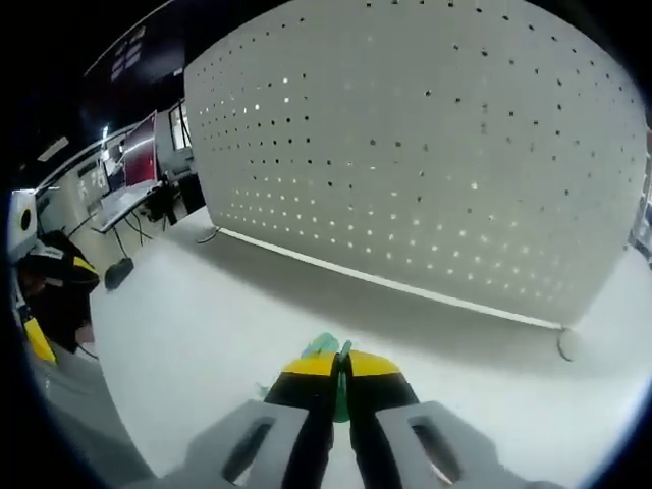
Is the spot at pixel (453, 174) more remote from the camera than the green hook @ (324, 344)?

No.

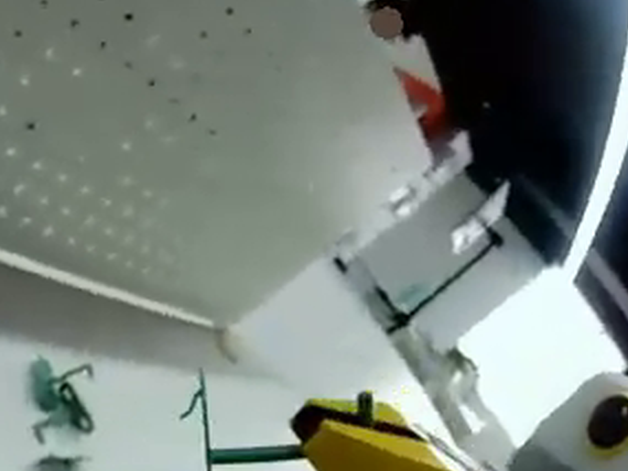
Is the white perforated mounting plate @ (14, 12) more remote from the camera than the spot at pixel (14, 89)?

No.

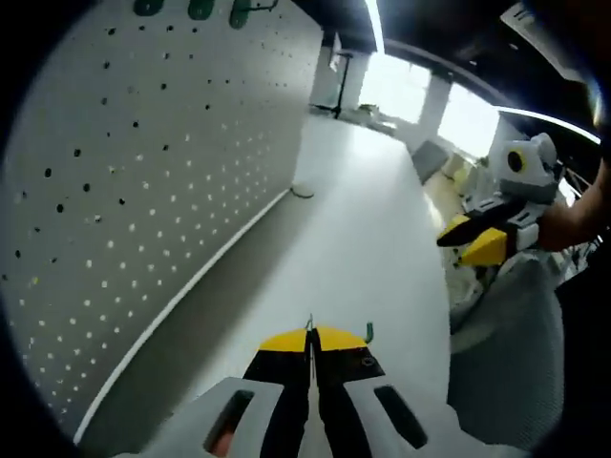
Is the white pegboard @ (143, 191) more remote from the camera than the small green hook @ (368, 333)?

No.

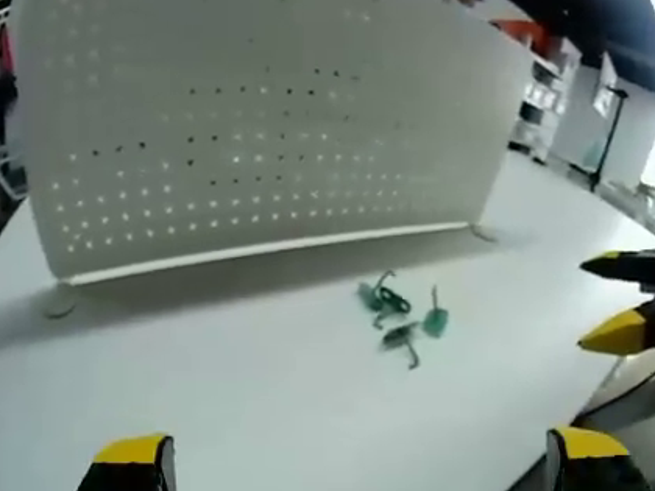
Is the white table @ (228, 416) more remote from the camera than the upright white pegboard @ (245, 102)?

No.

